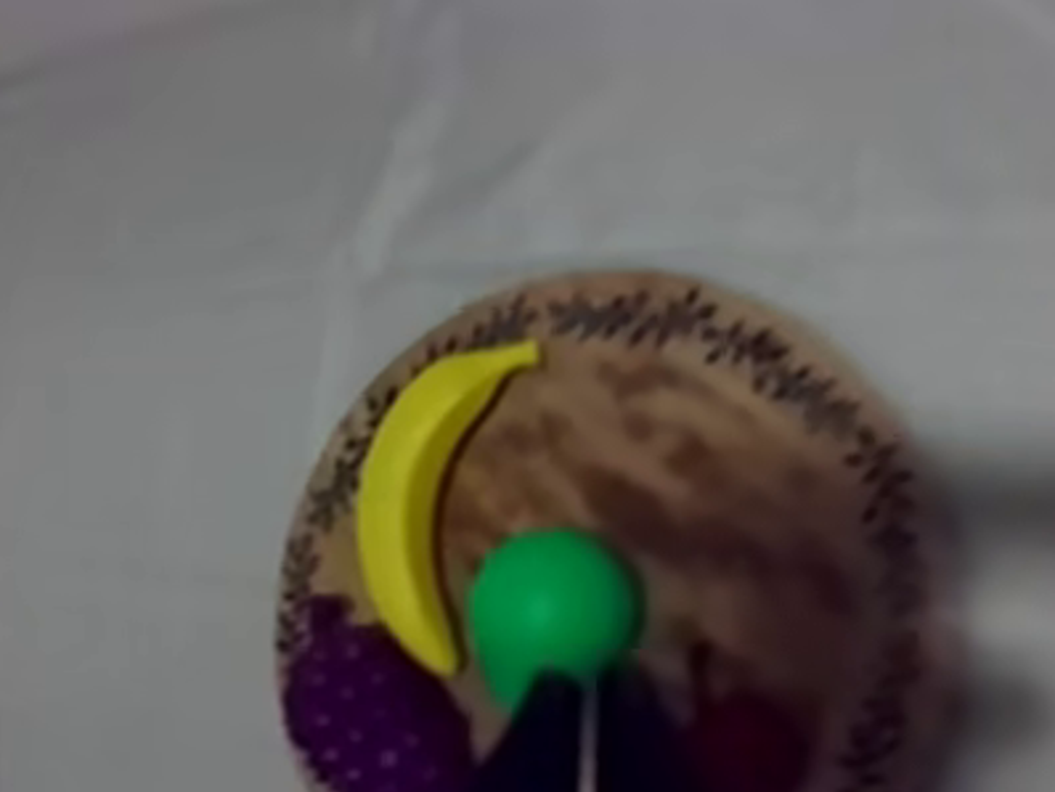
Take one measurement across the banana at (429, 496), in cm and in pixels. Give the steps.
True span: about 12.4 cm
Edge pixels: (393, 635), (467, 353)
Span in pixels = sqrt((467 - 393)^2 + (635 - 353)^2) = 292 px
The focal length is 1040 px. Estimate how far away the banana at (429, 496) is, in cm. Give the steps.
Distance from the camera = focal length * true span / span in pixels = 1040 * 12.4 / 292 = 44.2 cm
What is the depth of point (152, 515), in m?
0.52
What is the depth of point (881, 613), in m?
0.38
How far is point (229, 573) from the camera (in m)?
0.50
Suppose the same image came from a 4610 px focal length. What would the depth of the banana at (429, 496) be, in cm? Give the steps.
Distance from the camera = focal length * true span / span in pixels = 4610 * 12.4 / 292 = 195.8 cm
